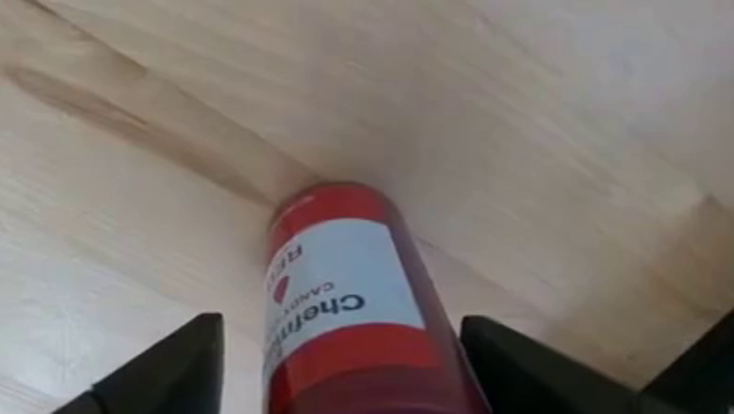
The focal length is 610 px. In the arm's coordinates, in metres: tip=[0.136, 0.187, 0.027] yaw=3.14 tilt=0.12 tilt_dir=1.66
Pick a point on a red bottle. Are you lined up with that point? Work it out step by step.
Red bottle: pixel (354, 327)
Going straight down, the gripper lands at: (333, 236)
Offset right in the image ≈ -0.002 m
Offset up in the image ≈ 0.018 m, after correcting for the viewing angle (in raw pixels, the point is below the landing spot)
Image right, in the arm's axes = (cos(yaw), sin(yaw)) = (cos(3.14), sin(3.14)) = (-1.000, 0.002)
Image up, in the arm's axes = (-sin(yaw), cos(yaw)) = (-0.002, -1.000)
Move = offset right × image right + offset up × image up = -0.002 × (-1.000, 0.002) + 0.018 × (-0.002, -1.000) = (0.002, -0.018) m
New position = tip + move = (0.136, 0.187) + (0.002, -0.018) = (0.138, 0.169) m
Length of the move = √(0.002² + (-0.018)²) = 0.018 m
Lined up (within 0.02 m)? 0.018 < 0.02, so yes
